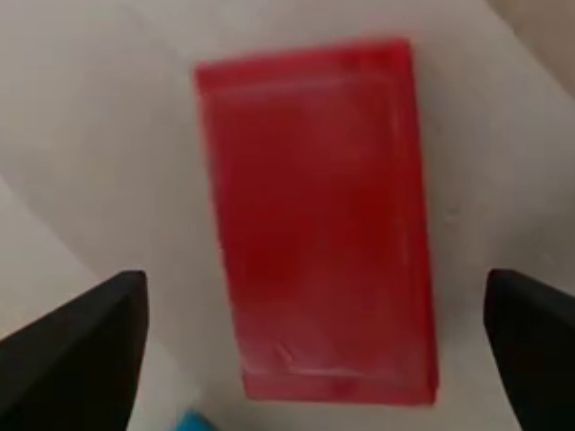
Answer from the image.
camera-to-point at <98, 184> distance (centimetres): 12.5
camera-to-point at <526, 27> distance (centimetres): 10.0
camera-to-point at <558, 305> distance (centimetres): 9.1
camera-to-point at <462, 205> distance (centimetres): 11.1
